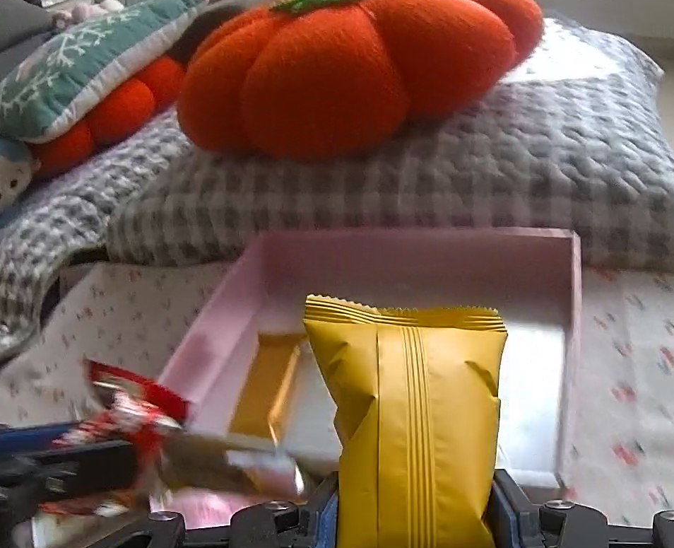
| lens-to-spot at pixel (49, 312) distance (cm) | 53.5 |
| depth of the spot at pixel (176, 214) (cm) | 50.7 |
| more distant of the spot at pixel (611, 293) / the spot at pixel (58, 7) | spot at pixel (58, 7) |
